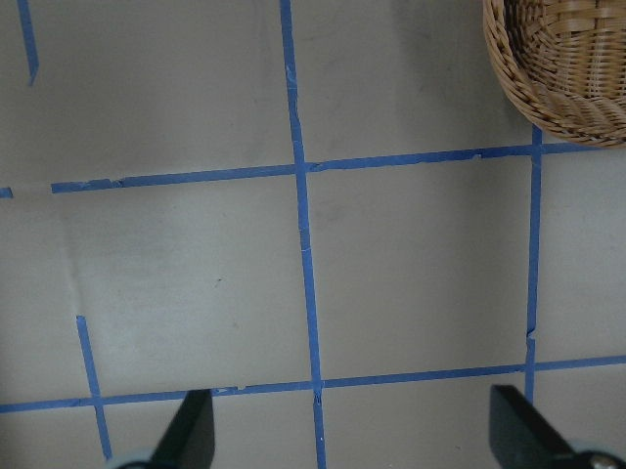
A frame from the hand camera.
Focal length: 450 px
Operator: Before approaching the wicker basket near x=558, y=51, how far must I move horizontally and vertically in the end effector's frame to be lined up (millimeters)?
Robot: It's 213 mm right and 198 mm up.
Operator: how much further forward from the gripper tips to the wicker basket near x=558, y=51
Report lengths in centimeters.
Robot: That'd be 28.5 cm.
